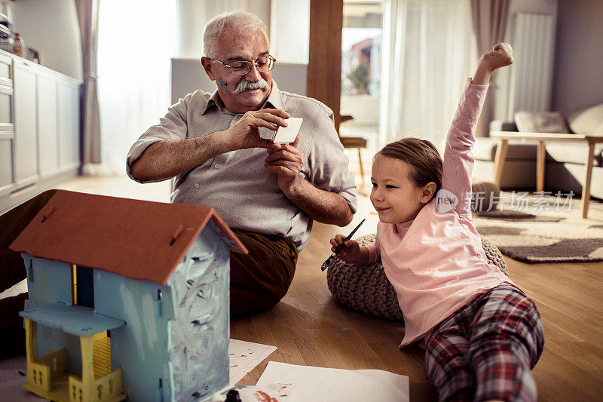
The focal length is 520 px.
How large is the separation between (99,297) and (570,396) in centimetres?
100

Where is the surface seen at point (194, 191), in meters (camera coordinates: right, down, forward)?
(-0.33, -0.03, 1.61)

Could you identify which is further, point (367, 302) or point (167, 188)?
point (167, 188)

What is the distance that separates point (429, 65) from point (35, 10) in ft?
15.5

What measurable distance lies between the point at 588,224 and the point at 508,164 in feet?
6.60

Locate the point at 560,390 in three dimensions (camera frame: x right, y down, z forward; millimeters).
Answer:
(572, 418, 1157)

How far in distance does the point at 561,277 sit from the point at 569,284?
11cm

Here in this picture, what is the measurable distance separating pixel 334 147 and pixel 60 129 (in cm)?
405

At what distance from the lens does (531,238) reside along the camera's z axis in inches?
112

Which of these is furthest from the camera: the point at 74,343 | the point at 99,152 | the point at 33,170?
the point at 99,152

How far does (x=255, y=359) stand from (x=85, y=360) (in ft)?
1.47

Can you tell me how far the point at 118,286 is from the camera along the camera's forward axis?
96cm

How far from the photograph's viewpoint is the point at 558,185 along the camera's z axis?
16.6 ft

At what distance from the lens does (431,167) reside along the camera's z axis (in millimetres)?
1405

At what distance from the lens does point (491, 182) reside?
3.90 metres

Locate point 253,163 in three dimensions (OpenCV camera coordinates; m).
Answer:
(-0.15, -0.12, 1.61)

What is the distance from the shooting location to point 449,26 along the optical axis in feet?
22.5

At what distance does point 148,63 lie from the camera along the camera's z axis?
6051 mm

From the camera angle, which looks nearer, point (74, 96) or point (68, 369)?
point (68, 369)

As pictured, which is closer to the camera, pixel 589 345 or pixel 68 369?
pixel 68 369

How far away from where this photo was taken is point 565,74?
7000mm

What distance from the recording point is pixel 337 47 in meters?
2.92

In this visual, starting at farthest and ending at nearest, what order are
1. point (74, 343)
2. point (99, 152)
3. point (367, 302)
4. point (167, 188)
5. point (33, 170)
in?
1. point (99, 152)
2. point (167, 188)
3. point (33, 170)
4. point (367, 302)
5. point (74, 343)
